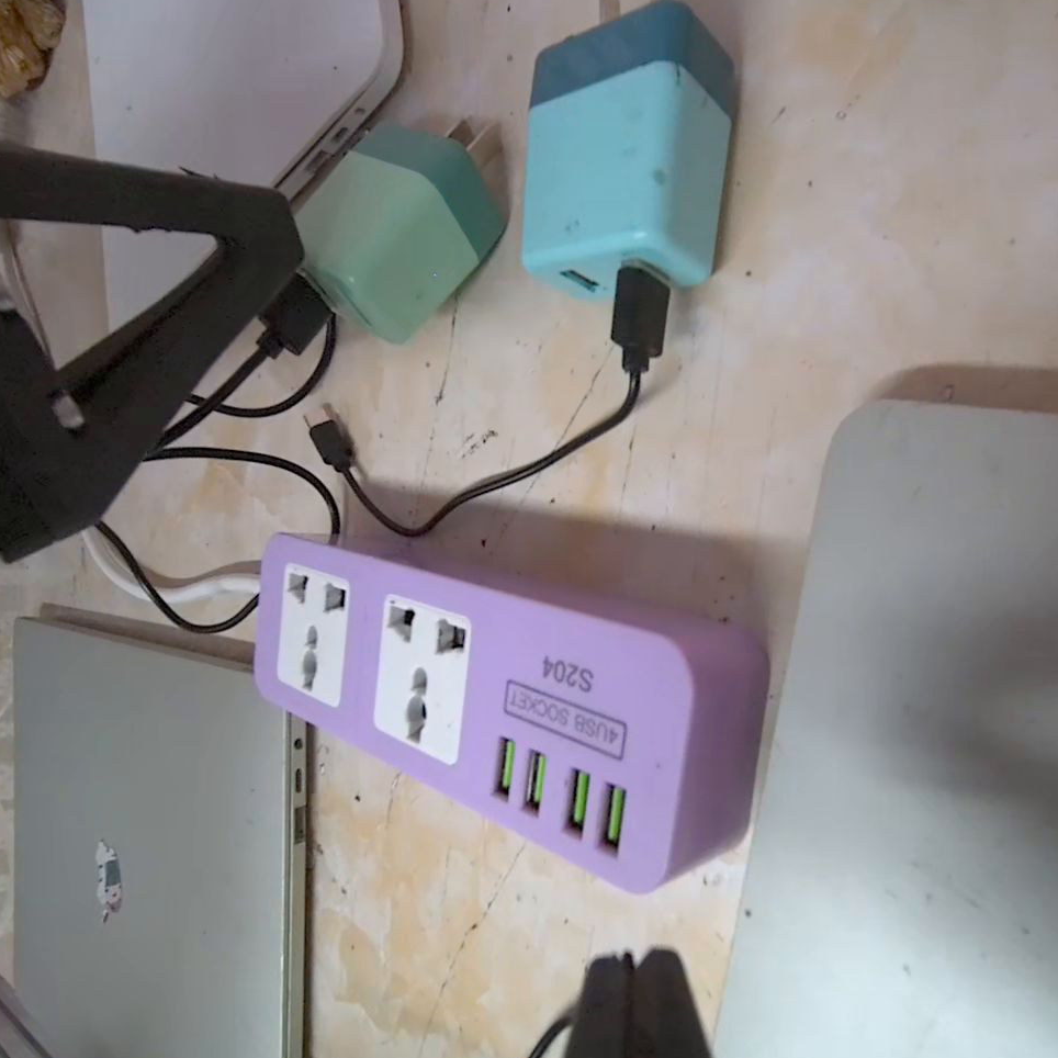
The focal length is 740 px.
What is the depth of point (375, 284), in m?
0.192
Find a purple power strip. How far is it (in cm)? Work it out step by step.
Pixel: (514, 705)
Edge pixels: (479, 814), (528, 583)
Apparent size = sqrt((528 - 479)^2 + (814 - 583)^2) = 236 px
Actual size: about 5.1 cm
Distance = focal length * actual size / apparent size = 740 * 5.1 / 236 = 16.0 cm
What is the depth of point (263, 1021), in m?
0.273
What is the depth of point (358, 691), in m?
0.199
